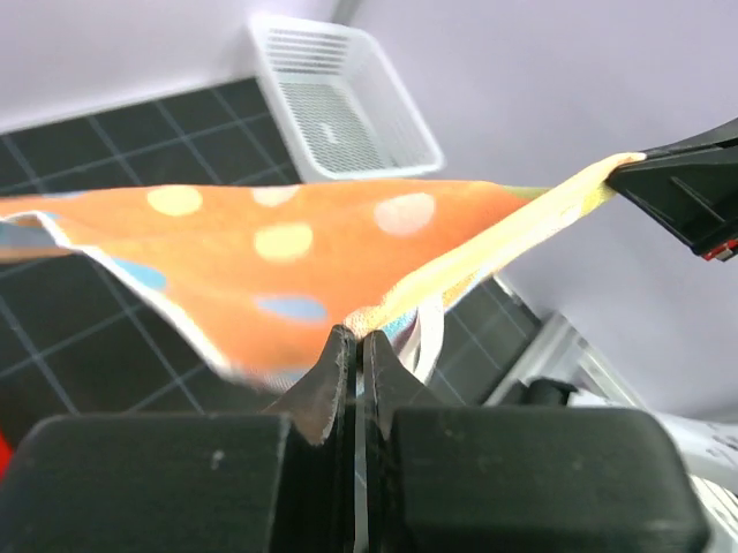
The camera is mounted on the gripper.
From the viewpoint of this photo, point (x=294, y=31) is 0.816 metres away.
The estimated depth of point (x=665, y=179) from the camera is 0.274 metres.
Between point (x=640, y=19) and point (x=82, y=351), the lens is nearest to point (x=82, y=351).
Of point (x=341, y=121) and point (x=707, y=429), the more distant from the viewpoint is point (x=341, y=121).
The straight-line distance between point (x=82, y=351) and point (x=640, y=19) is 0.827 metres.
